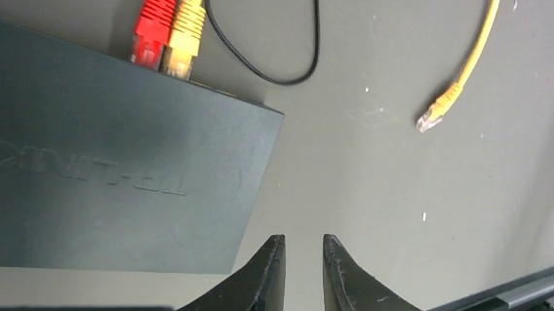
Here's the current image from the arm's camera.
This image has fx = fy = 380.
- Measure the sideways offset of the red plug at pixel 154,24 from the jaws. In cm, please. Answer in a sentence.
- The off-center distance of the red plug at pixel 154,24 from the gripper centerline is 6.5 cm to the left.
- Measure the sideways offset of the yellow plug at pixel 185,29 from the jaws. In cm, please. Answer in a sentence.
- The off-center distance of the yellow plug at pixel 185,29 from the gripper centerline is 5.4 cm to the left.
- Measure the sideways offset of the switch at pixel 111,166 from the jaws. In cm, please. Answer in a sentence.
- The off-center distance of the switch at pixel 111,166 from the gripper centerline is 8.6 cm to the left.
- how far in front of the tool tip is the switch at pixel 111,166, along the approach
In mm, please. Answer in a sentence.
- The along-axis distance from the fingertips to the switch at pixel 111,166 works out to 37 mm.
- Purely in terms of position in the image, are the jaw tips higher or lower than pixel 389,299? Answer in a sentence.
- In the image, the jaw tips appear higher than pixel 389,299.
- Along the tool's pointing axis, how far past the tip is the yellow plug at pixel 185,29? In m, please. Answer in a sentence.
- Depth-wise, along the approach, the yellow plug at pixel 185,29 lies in front of the fingers by 0.087 m.
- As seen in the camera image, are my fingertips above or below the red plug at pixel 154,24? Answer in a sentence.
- In the camera image, the fingertips are below the red plug at pixel 154,24.
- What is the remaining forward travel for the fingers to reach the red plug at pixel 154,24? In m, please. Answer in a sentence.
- The gripper's remaining advance to be level with the red plug at pixel 154,24 is 0.081 m.
